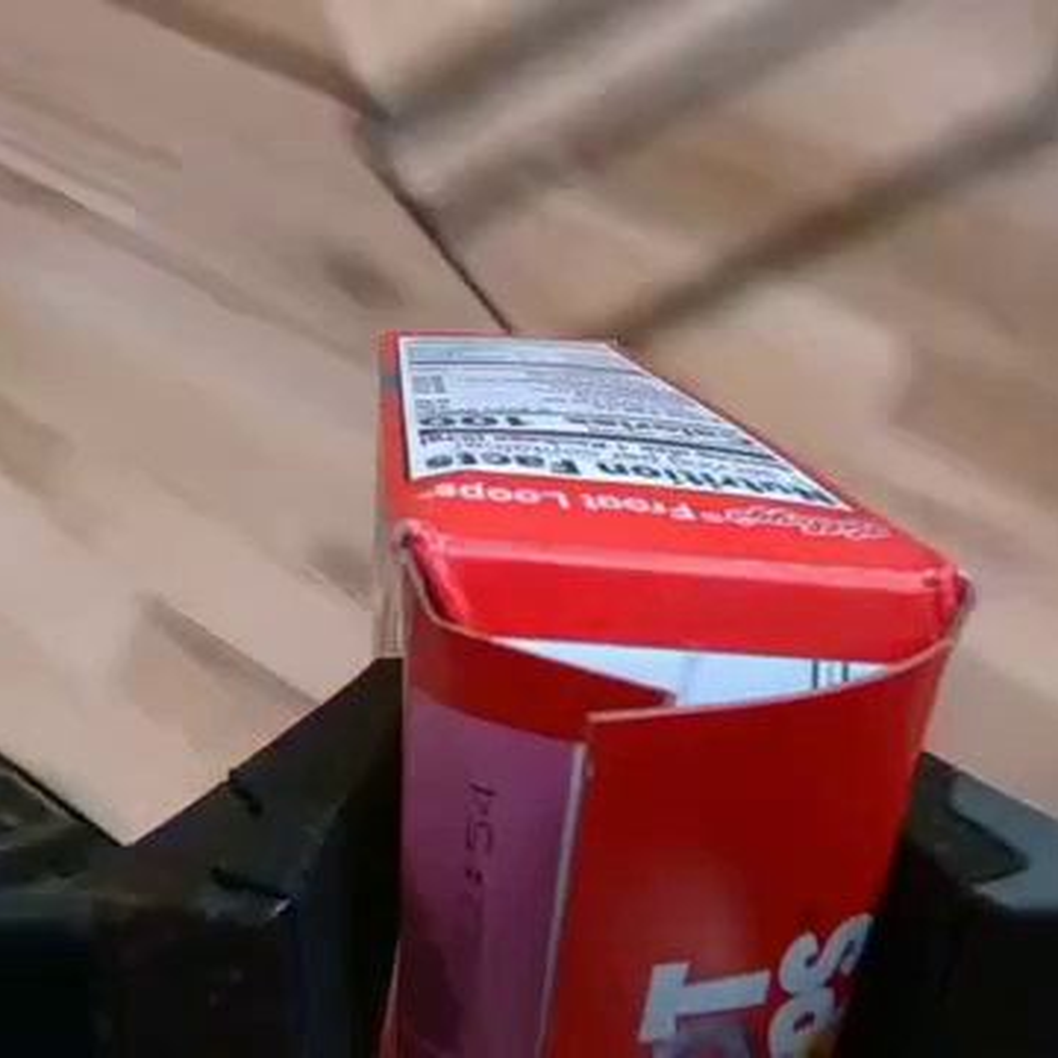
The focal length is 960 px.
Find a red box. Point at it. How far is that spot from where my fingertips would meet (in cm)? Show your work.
Where the fingertips would meet: pixel (579, 691), depth ~ 10.9 cm
Red box: pixel (671, 618), depth ~ 5.9 cm
Forward = object depth - fingertip depth = 5.9 - 10.9 = -5.0 cm
Right of the fingertips ~ 0.1 cm
Down from the fingertips ~ -1.3 cm
Total distance = sqrt(forward**2 + right**2 + down**2) = sqrt((-5.0)**2 + 0.1**2 + (-1.3)**2) = 5.2 cm
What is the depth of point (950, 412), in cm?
32.3
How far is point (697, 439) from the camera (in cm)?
9.3
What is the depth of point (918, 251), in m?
0.331
